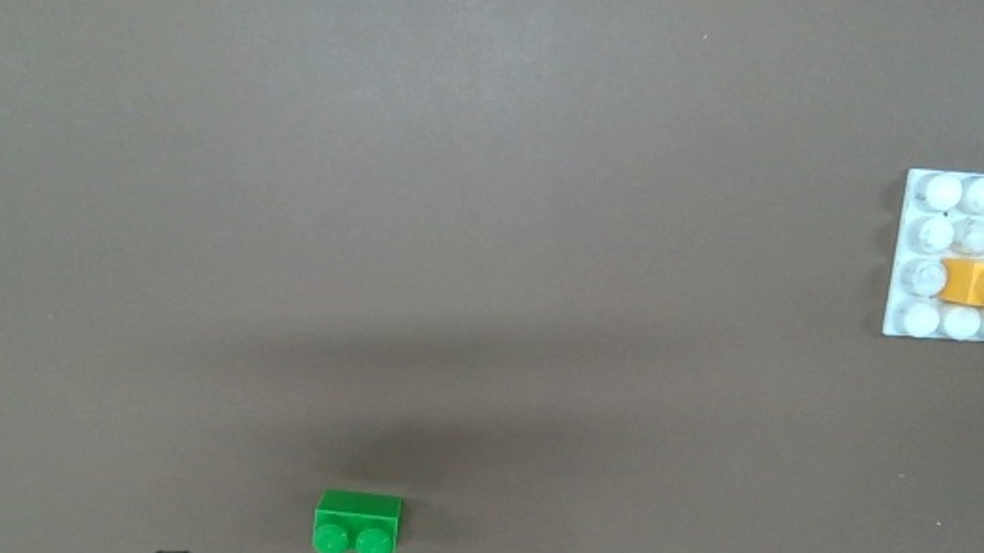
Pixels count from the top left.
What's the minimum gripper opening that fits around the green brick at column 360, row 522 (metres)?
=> 0.061 metres
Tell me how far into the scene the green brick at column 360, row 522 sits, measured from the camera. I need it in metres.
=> 0.540 metres
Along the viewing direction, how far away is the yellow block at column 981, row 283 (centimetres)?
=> 52.7 centimetres
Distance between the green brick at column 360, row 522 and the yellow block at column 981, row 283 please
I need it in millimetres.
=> 489 millimetres
